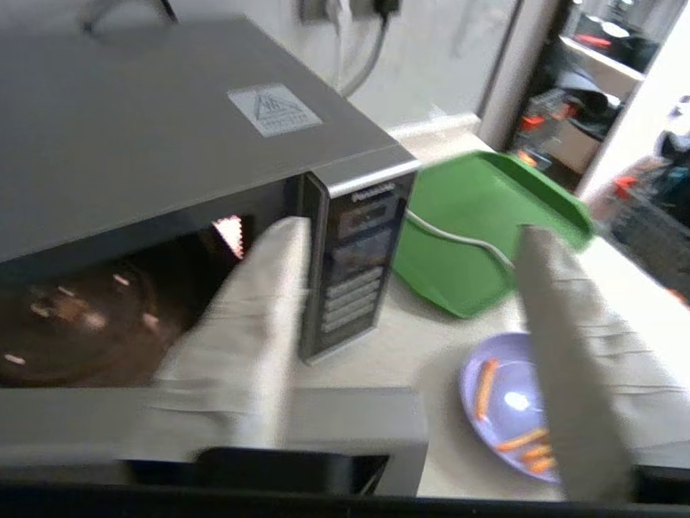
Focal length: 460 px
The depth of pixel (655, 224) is 39.4 in.
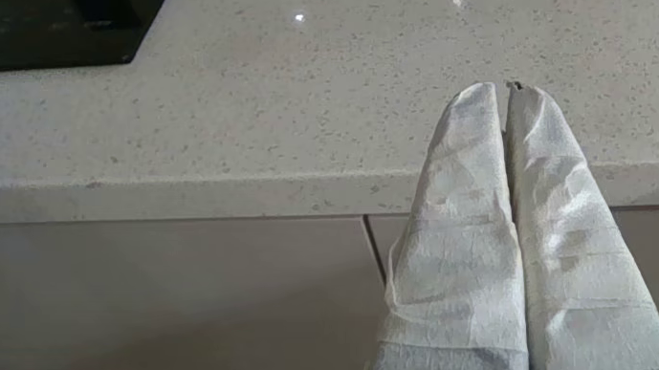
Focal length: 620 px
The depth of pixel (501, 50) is 14.5 in.
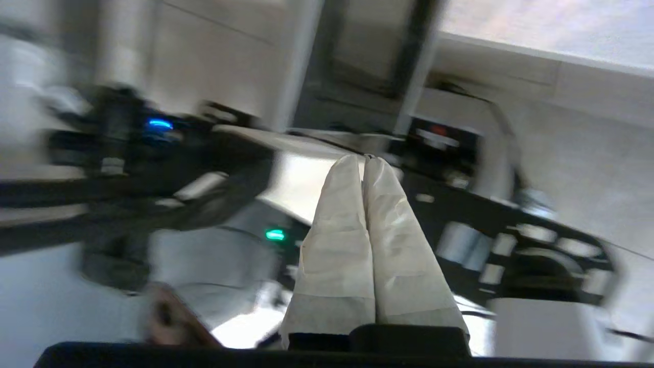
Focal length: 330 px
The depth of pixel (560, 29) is 15.8 in.
